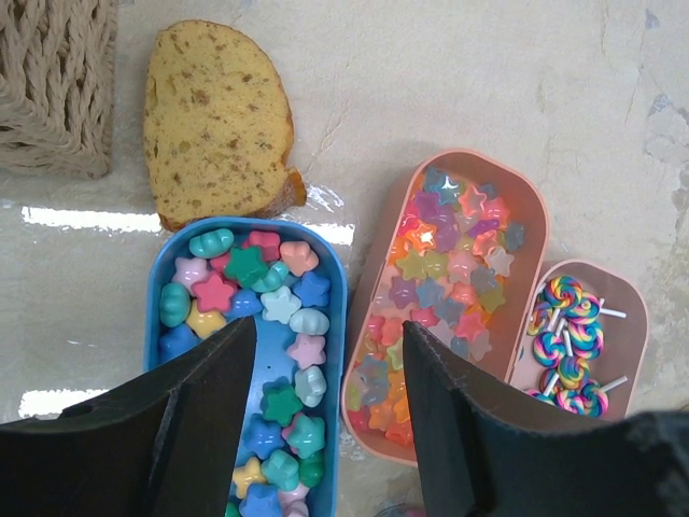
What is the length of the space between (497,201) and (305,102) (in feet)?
0.477

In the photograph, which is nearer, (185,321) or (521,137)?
(185,321)

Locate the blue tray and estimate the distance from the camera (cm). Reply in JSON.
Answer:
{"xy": [264, 377], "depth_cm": 25.6}

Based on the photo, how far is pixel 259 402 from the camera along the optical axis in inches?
9.99

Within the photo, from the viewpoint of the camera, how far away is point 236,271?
0.226 m

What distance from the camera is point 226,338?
0.393ft

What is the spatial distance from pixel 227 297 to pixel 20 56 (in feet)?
0.438

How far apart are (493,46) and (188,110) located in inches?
8.86

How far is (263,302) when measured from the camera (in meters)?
0.244

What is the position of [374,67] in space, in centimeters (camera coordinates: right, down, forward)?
(1.5, -13.3, 28.5)

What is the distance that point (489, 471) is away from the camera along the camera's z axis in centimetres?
6.2

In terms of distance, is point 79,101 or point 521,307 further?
point 521,307

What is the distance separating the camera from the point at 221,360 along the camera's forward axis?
0.107m

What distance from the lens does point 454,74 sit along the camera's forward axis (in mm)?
301

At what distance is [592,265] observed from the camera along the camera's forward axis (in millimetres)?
277

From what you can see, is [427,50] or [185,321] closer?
[185,321]

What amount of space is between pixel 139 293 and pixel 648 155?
40.3 centimetres

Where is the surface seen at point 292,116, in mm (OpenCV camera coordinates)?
(-38, -93, 269)
